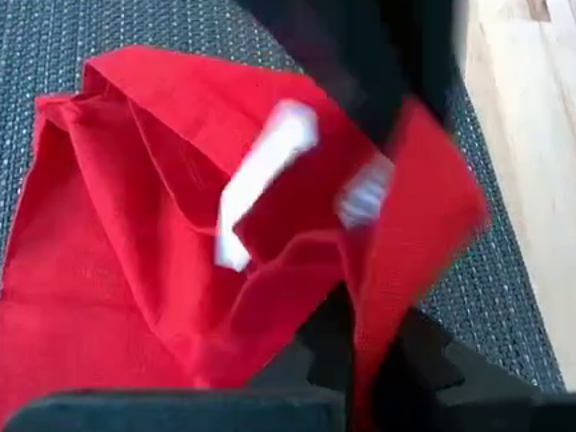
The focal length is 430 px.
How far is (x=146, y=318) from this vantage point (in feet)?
0.562

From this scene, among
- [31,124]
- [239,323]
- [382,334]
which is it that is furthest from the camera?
[31,124]

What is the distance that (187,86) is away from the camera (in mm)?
188

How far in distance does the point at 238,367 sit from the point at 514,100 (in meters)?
0.201

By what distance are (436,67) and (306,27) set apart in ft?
0.090

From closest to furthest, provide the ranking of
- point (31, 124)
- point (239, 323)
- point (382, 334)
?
point (382, 334) < point (239, 323) < point (31, 124)

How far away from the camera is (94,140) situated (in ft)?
0.637

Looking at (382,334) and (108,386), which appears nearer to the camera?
(382,334)

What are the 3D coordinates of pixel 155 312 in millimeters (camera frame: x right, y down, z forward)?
(-52, 38, 172)

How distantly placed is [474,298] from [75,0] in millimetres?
256

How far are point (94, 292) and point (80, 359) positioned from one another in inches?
1.02

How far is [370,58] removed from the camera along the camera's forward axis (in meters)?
0.081

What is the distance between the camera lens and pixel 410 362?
0.065m

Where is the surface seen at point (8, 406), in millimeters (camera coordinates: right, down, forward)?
(-102, 70, 164)

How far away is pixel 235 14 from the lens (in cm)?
24.4

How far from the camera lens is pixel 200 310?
16.8cm

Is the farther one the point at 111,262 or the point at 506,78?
the point at 506,78

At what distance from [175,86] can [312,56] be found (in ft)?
0.386

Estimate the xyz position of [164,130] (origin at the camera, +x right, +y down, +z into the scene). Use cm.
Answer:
(-5.3, -3.7, 19.1)

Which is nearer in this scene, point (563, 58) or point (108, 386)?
point (108, 386)

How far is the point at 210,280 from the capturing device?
0.560 ft

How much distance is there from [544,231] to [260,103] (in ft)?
0.490

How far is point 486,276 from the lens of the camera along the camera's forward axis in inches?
7.59
